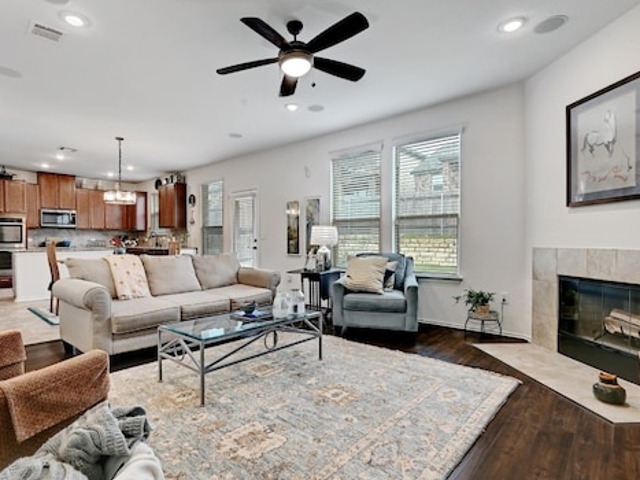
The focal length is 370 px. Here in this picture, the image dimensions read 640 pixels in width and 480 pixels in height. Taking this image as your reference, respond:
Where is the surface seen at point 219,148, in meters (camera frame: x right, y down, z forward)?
(-1.77, -1.58, 6.33)

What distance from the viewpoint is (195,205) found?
314 inches

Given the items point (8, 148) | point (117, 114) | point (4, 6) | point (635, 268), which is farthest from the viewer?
point (8, 148)

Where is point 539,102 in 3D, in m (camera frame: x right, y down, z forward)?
(2.13, -1.35, 3.82)

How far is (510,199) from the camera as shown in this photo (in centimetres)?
413

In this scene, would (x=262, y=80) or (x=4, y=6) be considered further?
(x=262, y=80)

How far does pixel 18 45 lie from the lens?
112 inches

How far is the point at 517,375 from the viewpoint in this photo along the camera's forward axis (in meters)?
3.00

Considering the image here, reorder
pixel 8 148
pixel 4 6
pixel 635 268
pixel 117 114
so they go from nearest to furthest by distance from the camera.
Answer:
1. pixel 4 6
2. pixel 635 268
3. pixel 117 114
4. pixel 8 148

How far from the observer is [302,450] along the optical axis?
185 centimetres

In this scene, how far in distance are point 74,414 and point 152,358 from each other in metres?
2.14

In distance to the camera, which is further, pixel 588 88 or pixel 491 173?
pixel 491 173

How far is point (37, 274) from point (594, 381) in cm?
740

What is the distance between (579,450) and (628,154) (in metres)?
2.20

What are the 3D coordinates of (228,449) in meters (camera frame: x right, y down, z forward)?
(-0.48, 1.06, 1.84)

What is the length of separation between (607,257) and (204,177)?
6.75 metres

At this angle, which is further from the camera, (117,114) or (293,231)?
(293,231)

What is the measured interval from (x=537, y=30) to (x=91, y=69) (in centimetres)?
382

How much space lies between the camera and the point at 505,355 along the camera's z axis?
11.3 ft

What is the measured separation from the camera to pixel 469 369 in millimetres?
3058

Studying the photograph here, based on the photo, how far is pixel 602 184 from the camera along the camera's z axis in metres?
3.17

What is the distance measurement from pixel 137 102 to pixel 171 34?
1.61 metres

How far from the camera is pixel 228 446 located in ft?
6.10
